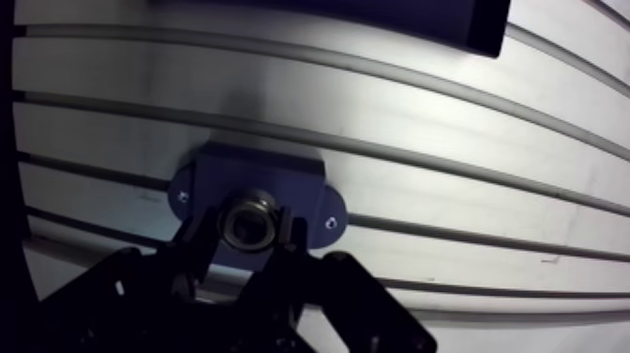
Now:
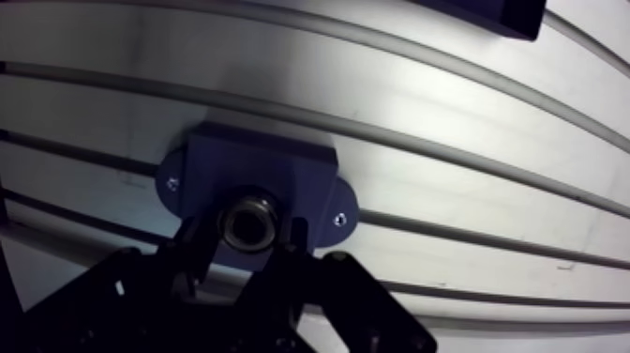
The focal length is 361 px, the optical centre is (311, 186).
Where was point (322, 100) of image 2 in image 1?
[311, 120]
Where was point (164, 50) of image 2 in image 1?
[171, 80]
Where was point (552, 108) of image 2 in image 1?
[525, 114]
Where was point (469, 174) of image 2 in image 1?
[447, 178]
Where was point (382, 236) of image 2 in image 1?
[371, 237]
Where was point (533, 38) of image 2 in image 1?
[496, 55]
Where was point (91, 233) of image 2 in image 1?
[110, 243]
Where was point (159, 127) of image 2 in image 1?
[170, 148]
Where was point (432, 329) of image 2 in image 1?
[428, 325]
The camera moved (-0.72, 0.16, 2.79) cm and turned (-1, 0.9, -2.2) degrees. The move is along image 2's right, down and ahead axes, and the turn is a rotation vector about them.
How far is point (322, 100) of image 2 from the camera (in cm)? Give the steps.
Same point in image 1: (311, 120)
Lens distortion: small
With the camera's turn undone = (311, 120) rotated by (1, -0.9, 2.2) degrees = (308, 113)
Parallax in x = 308 − 322 = -14 px
Pixels from centre = 308 − 311 = -3 px
Depth = (focal length × move right − pixels from centre × move ahead) ÷ parallax = (361 × (-0.72) − (-3) × 2.79) ÷ (-14) = (-259.92 − (-8.37)) ÷ (-14) = -251.55 ÷ (-14) = 18.0 cm
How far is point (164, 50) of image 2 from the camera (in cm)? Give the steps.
Same point in image 1: (171, 80)
Lens distortion: too large to triangulate
Depth by eye ≈ 17.1 cm
